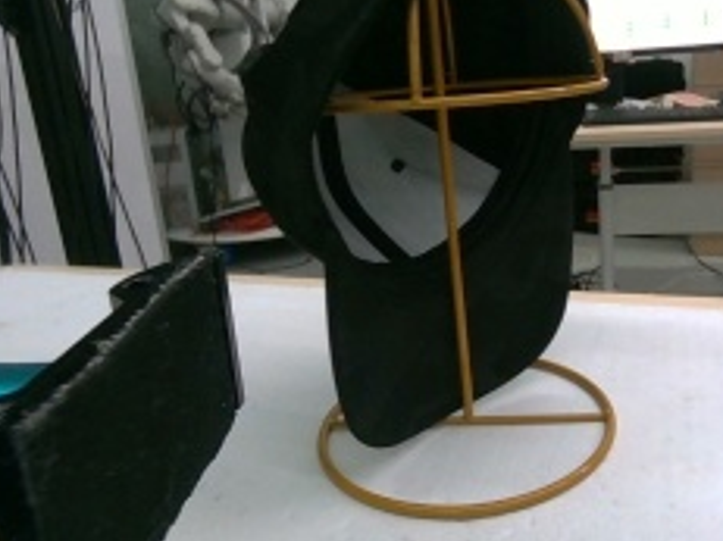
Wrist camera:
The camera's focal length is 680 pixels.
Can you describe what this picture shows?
A black cap hangs on a gold-coloured wire stand on a white table, with a dark gripper part at the left and a cluttered room behind.
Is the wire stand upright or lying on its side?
Standing upright
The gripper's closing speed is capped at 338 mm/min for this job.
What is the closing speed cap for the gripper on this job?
The gripper's closing speed is capped at 338 mm/min.
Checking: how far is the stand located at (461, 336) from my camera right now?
The camera is 351 mm from the stand located at (461, 336).
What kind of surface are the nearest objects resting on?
They are on a white tabletop in a cluttered indoor workspace.
